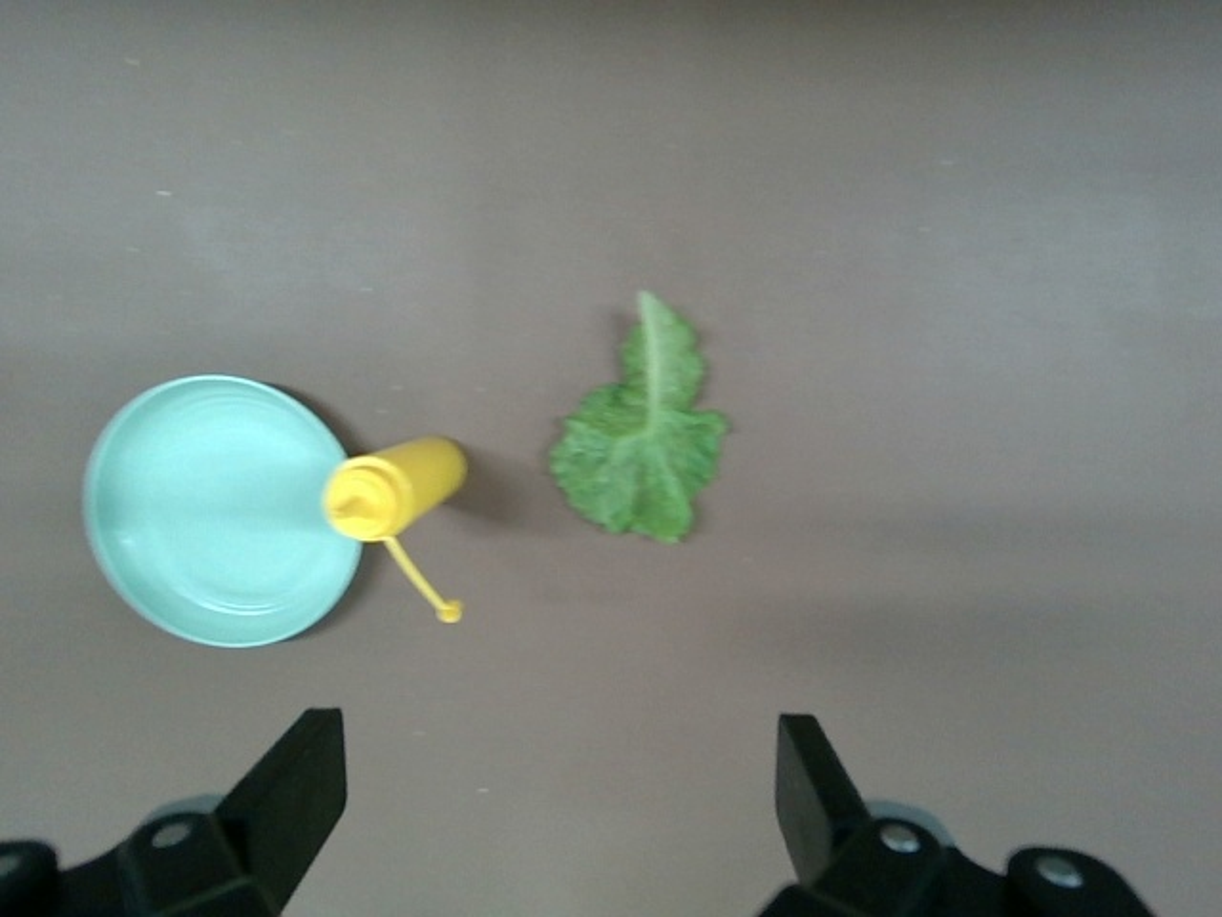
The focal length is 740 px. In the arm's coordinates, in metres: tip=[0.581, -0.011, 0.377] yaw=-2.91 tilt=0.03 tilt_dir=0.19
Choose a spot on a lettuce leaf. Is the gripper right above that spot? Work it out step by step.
Lettuce leaf: pixel (634, 457)
Going straight down, the gripper lands at: (613, 486)
Offset right in the image ≈ 0.015 m
Offset up in the image ≈ 0.021 m
Image right, in the arm's axes = (cos(yaw), sin(yaw)) = (cos(-2.91), sin(-2.91)) = (-0.973, -0.230)
Image up, in the arm's axes = (-sin(yaw), cos(yaw)) = (0.230, -0.973)
Move = offset right * image right + offset up * image up = 0.015 * (-0.973, -0.230) + 0.021 * (0.230, -0.973) = (-0.010, -0.024) m
New position = tip + move = (0.581, -0.011) + (-0.010, -0.024) = (0.571, -0.035) m
Distance to move = sqrt((-0.010)^2 + (-0.024)^2) = 0.026 m
Lined up (within 0.02 m)? 0.026 >= 0.02, so no
